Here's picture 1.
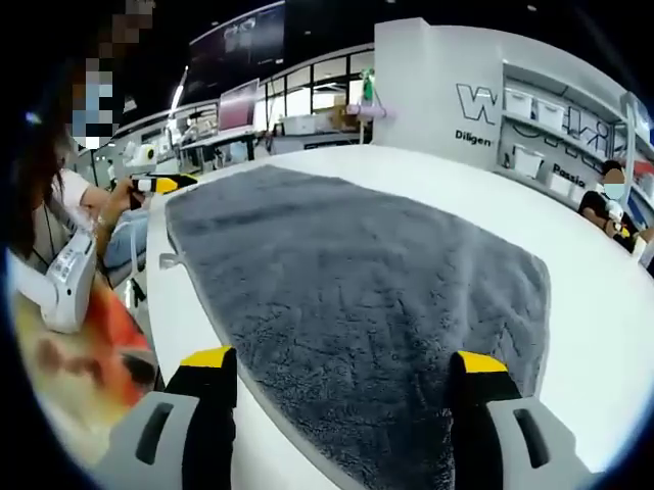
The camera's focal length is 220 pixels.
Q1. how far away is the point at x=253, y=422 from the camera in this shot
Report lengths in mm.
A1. Around 84 millimeters

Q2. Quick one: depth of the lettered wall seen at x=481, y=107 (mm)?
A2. Around 1670 millimeters

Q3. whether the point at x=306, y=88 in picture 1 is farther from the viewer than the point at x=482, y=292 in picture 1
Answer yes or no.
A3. Yes

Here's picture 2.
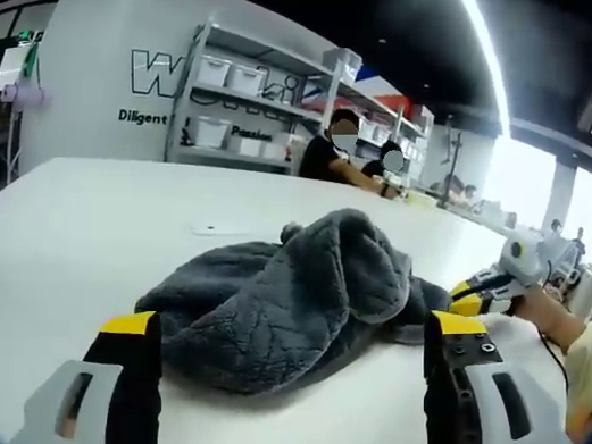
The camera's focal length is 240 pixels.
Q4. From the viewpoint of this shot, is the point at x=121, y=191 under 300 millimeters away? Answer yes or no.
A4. No

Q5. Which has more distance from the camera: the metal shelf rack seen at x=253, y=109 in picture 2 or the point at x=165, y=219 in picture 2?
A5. The metal shelf rack seen at x=253, y=109 in picture 2

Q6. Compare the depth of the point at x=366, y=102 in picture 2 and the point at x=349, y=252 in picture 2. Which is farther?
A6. The point at x=366, y=102 in picture 2

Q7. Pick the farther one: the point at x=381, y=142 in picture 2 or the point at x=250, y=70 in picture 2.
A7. The point at x=381, y=142 in picture 2

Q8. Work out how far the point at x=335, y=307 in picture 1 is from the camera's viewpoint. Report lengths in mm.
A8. Around 155 millimeters

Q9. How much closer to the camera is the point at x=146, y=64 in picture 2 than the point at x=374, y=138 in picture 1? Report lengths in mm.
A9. 1028 millimeters

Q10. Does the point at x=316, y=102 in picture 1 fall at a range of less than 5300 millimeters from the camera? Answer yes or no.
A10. Yes

